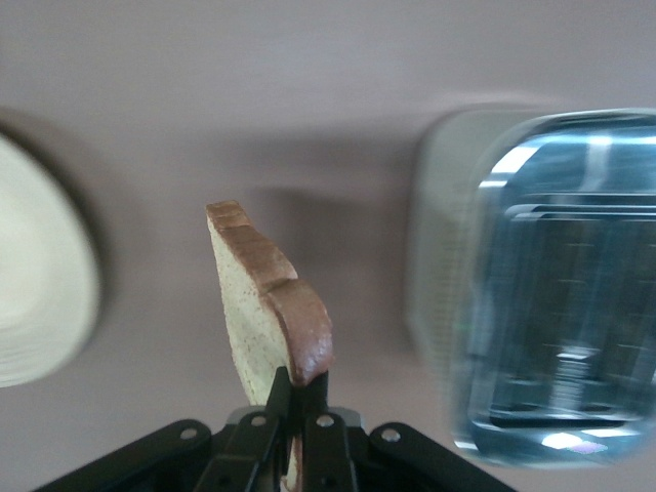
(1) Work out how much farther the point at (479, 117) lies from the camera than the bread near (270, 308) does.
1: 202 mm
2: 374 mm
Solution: 1
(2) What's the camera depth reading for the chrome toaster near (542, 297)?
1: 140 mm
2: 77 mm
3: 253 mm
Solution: 3
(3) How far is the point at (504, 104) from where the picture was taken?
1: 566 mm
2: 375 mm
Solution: 2
